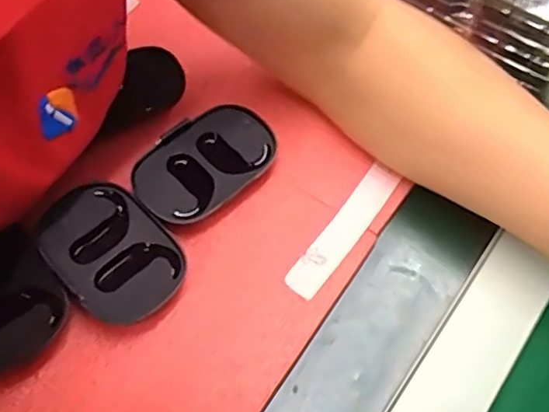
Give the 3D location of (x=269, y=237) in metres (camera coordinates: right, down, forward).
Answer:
(-0.003, 0.018, 0.356)

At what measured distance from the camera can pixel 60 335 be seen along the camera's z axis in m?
0.329

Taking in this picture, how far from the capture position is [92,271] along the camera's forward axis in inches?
13.28

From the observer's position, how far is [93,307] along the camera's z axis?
0.323 meters

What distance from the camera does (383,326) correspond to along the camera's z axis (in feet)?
1.110

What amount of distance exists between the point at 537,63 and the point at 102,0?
258 mm

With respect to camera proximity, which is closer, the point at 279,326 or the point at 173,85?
the point at 279,326

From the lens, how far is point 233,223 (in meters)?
0.363

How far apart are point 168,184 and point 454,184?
0.543 ft

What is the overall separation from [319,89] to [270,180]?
6.3 centimetres

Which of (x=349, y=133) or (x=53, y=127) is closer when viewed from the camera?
(x=53, y=127)

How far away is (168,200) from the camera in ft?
1.163

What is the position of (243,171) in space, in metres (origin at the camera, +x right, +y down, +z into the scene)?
(-0.019, -0.021, 0.370)

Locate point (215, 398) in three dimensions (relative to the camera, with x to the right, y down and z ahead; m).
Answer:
(-0.030, 0.097, 0.314)

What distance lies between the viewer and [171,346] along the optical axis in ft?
1.075

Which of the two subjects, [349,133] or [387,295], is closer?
[387,295]

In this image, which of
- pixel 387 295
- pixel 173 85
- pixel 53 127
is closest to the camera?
pixel 53 127

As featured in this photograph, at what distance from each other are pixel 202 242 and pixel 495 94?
0.602 ft

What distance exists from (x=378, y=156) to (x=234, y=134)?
0.296ft

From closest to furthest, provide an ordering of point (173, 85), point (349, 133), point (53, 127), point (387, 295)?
point (53, 127), point (387, 295), point (349, 133), point (173, 85)

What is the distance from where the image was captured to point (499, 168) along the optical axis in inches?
12.66

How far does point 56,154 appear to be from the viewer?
1.037 feet

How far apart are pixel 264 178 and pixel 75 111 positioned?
0.117 metres
